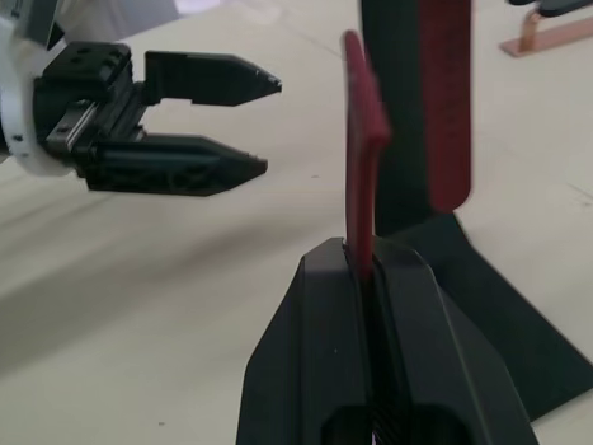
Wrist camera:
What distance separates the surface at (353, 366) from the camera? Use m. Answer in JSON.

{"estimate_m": 0.062}

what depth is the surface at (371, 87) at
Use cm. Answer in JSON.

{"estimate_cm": 6.7}

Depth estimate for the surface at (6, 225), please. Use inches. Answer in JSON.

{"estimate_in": 14.8}

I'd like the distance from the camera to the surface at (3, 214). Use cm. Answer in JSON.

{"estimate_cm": 38.8}

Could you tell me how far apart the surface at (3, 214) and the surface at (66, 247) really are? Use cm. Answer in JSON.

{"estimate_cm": 8.9}

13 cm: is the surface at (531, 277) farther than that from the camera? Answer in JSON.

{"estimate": true}

